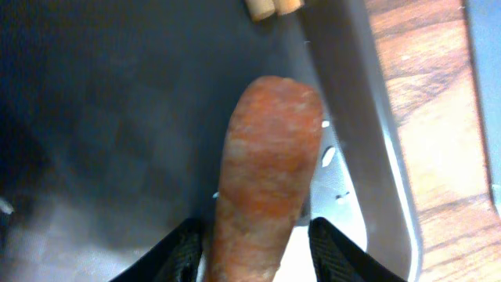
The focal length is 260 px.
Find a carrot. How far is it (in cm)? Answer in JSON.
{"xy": [274, 134], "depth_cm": 6.3}
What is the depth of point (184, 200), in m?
0.092
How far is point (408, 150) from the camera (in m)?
0.103
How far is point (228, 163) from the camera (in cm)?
7.1
